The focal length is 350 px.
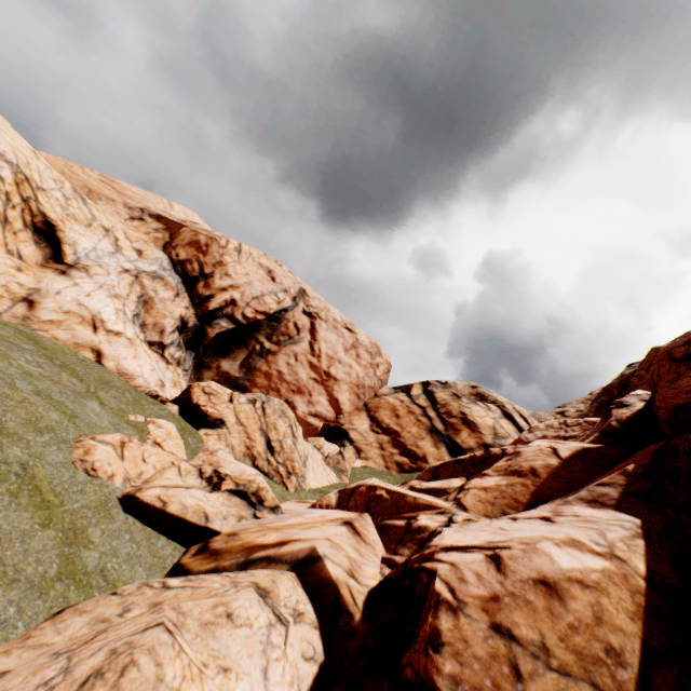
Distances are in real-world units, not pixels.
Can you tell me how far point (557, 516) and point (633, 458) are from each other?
515 centimetres

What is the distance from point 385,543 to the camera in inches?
464

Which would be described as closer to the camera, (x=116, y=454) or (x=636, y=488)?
(x=636, y=488)

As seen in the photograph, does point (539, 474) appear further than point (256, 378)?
No

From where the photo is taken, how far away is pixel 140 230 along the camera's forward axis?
30.8 meters

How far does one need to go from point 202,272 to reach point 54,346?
13973mm

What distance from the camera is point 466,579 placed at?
21.7 feet

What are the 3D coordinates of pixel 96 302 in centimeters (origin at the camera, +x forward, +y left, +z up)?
(2225, 1603, 275)

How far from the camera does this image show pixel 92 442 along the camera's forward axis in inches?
447

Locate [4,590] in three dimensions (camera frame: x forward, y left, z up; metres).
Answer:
(6.65, 6.55, -4.71)

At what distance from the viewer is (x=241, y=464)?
1573 cm

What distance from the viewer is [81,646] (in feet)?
15.8

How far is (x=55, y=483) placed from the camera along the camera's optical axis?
9.28 metres

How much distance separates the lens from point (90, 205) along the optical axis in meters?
24.6

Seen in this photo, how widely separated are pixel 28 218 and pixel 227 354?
16539mm

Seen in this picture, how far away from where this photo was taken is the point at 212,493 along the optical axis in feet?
41.8

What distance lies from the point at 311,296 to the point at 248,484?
27.3m

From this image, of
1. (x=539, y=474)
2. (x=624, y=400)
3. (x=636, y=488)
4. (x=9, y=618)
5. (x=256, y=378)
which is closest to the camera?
(x=9, y=618)

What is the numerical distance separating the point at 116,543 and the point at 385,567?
24.3ft

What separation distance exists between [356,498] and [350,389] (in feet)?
75.8

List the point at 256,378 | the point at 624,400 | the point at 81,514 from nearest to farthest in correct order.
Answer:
the point at 81,514 < the point at 624,400 < the point at 256,378

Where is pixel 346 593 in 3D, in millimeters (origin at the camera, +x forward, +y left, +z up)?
(7992, -12, -5732)
